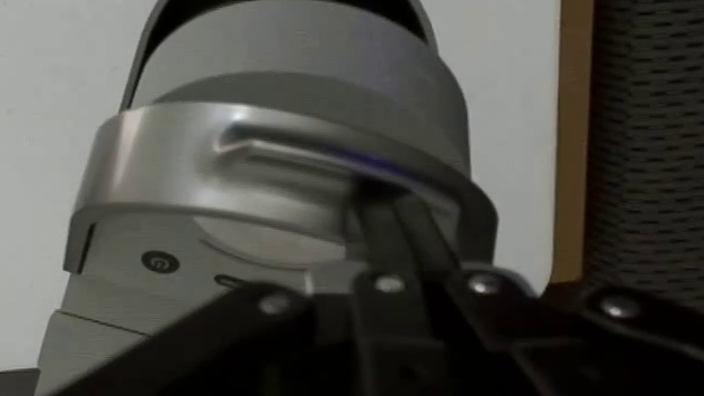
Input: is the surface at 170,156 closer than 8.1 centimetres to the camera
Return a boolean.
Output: False
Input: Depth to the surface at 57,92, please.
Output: 56.2 centimetres
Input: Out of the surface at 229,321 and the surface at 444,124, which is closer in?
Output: The surface at 229,321
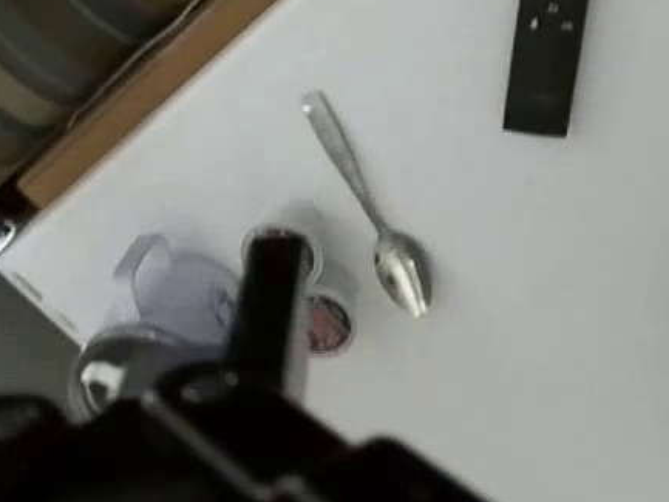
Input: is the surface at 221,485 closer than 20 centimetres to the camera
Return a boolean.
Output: True
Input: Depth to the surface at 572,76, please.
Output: 65.7 centimetres
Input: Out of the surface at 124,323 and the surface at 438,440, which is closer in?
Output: The surface at 124,323
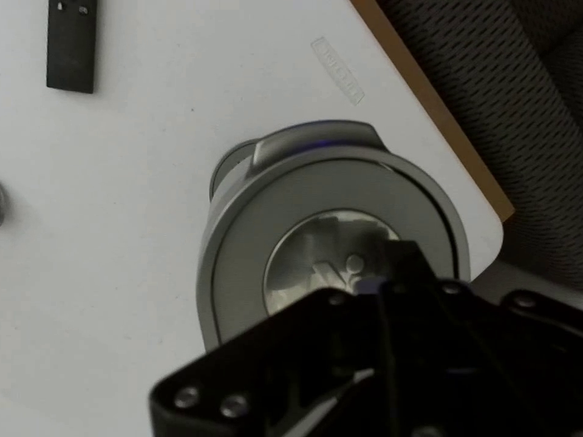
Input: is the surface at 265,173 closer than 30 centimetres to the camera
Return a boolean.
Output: True
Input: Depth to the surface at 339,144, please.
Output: 17.4 centimetres
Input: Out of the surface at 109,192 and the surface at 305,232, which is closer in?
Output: The surface at 305,232
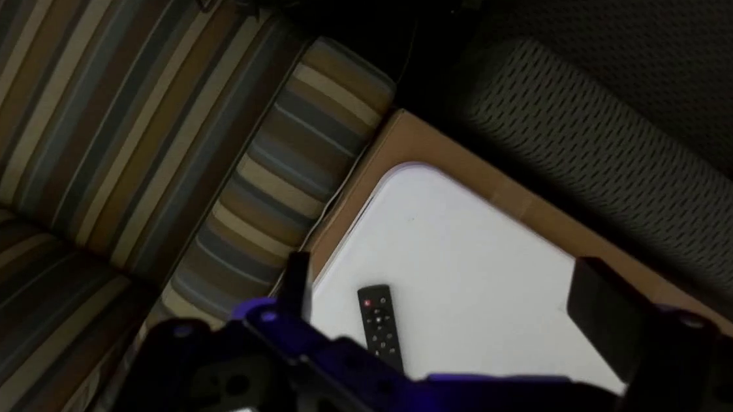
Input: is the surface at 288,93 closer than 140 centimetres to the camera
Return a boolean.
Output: True
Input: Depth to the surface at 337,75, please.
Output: 61.3 centimetres
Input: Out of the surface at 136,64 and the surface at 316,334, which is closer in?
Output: The surface at 316,334
